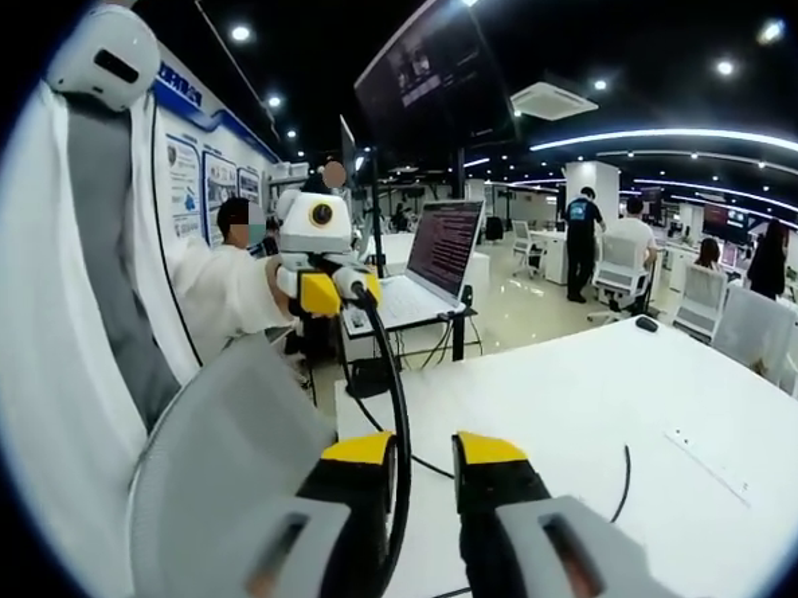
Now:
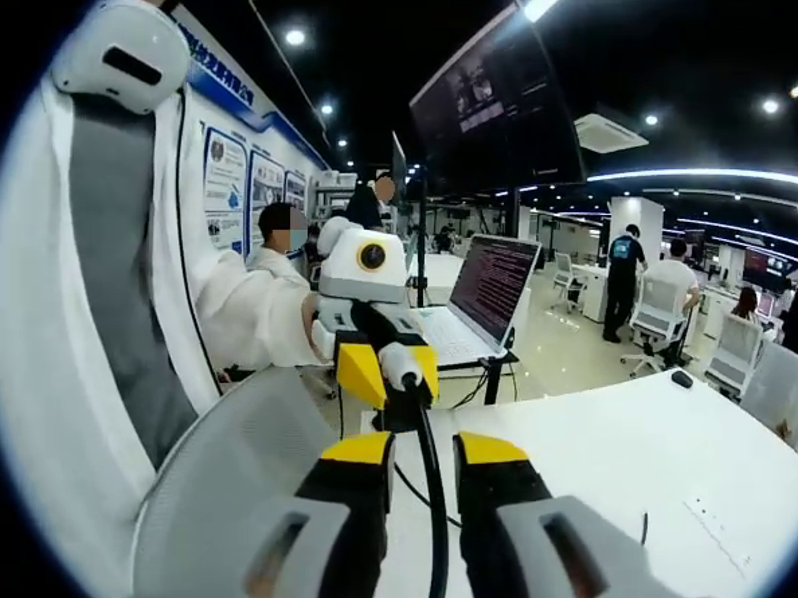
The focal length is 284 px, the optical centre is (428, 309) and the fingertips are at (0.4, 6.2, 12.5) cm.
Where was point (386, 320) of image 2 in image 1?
[338, 264]
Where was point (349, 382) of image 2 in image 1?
[312, 301]
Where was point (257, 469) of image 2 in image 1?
[241, 438]
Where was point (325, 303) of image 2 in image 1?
[286, 255]
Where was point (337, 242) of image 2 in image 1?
[291, 208]
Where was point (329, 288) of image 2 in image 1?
[288, 244]
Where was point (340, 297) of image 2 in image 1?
[298, 252]
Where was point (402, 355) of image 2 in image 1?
[350, 272]
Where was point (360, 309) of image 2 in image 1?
[316, 259]
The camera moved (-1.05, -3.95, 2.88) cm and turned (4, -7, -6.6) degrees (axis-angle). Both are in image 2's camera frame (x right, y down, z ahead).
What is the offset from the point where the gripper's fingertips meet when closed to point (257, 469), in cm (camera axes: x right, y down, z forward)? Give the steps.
Match in image 1: (241, 438)
Lens distortion: too large to triangulate
Estimated depth ~ 24.5 cm
Right of the camera ~ -19.8 cm
Down from the camera ~ 18.5 cm
From the fingertips = (right, down, depth) - fingertips = (-19.8, 18.5, 24.5) - (0.4, 6.2, 12.5) = (-20.2, 12.3, 12.0) cm
If I closed now, would that point be between the fingertips? no
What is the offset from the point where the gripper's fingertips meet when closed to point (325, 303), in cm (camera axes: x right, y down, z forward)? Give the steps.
Match in image 1: (286, 255)
Lens distortion: too large to triangulate
Estimated depth ~ 23.0 cm
Right of the camera ~ -8.7 cm
Down from the camera ~ -0.5 cm
From the fingertips = (right, down, depth) - fingertips = (-8.7, -0.5, 23.0) - (0.4, 6.2, 12.5) = (-9.1, -6.7, 10.5) cm
If I closed now, would that point be between the fingertips? no
